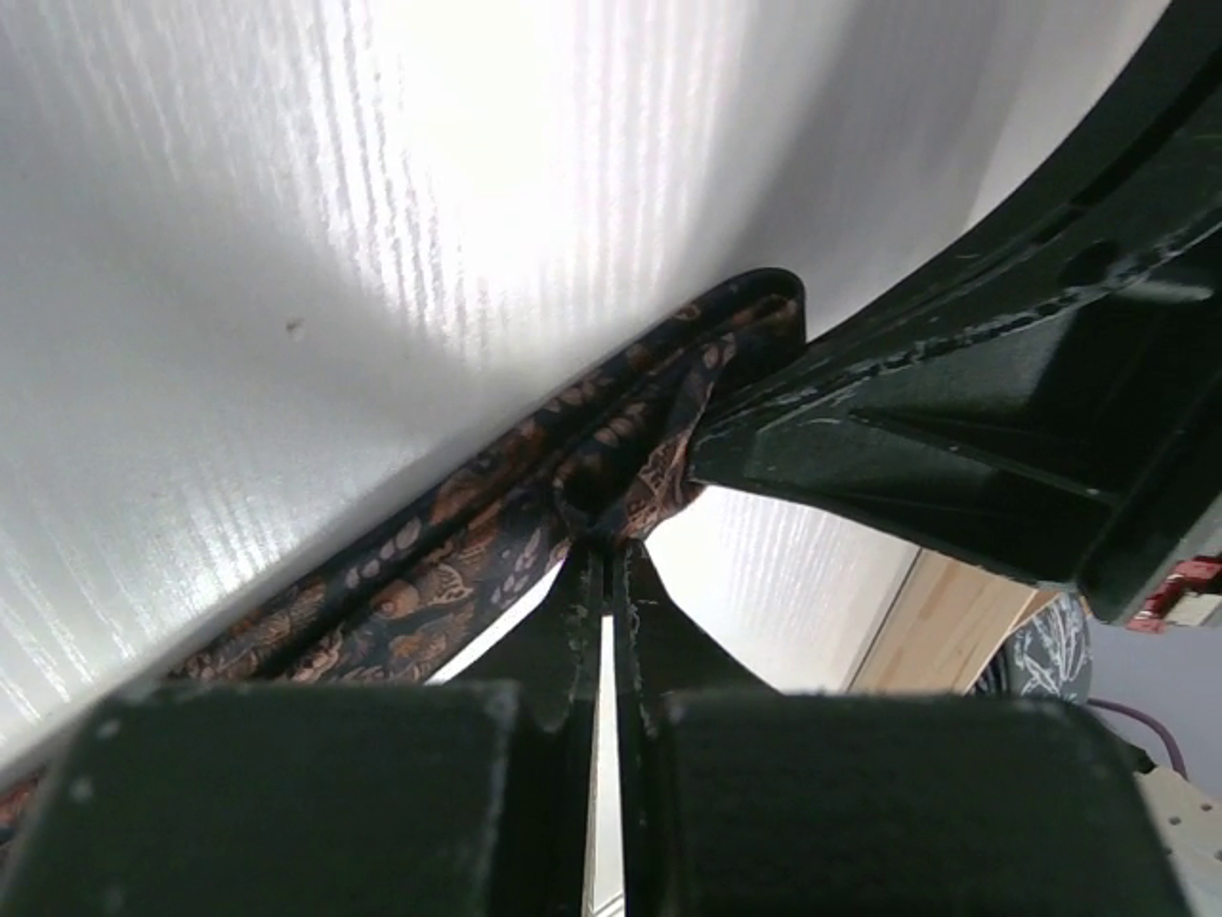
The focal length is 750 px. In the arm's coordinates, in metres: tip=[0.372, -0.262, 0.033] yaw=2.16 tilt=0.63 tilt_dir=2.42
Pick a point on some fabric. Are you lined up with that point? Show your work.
Fabric: pixel (478, 554)
Spot straight below the gripper: (551, 484)
Offset right in the picture ≈ -0.024 m
Offset up in the picture ≈ 0.005 m (measured in the arm's xy plane; from this camera angle, the point appears below the landing spot)
Picture right, in the arm's axes = (cos(yaw), sin(yaw)) = (cos(2.16), sin(2.16)) = (-0.556, 0.831)
Picture up, in the arm's axes = (-sin(yaw), cos(yaw)) = (-0.831, -0.556)
Move = offset right × picture right + offset up × picture up = -0.024 × (-0.556, 0.831) + 0.005 × (-0.831, -0.556) = (0.009, -0.023) m
New position = tip + move = (0.372, -0.262) + (0.009, -0.023) = (0.381, -0.285) m
Distance to move = √(0.009² + (-0.023)²) = 0.025 m
Lined up (within 0.02 m)? 0.025 ≥ 0.02, so no
